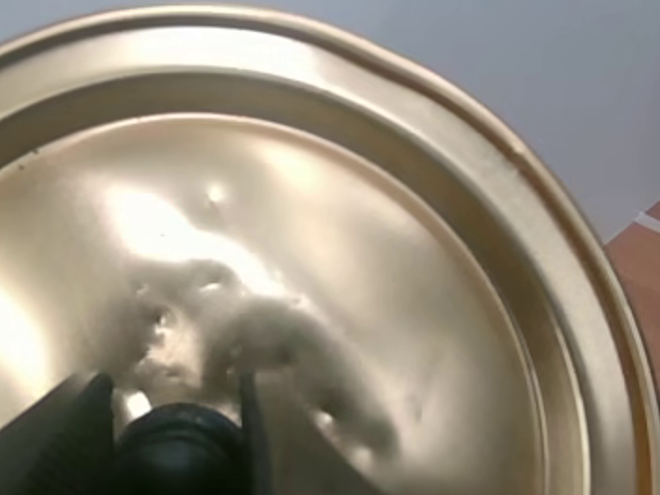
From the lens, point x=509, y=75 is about 521 millimeters away.
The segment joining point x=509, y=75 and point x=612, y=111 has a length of 126 millimeters.
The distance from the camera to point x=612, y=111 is 599 millimeters.
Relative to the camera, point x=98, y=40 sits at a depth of 136 millimeters.
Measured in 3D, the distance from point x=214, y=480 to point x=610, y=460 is 73 millimeters.
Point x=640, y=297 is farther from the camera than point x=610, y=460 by 483 millimeters.
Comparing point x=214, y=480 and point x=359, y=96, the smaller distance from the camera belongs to point x=214, y=480.
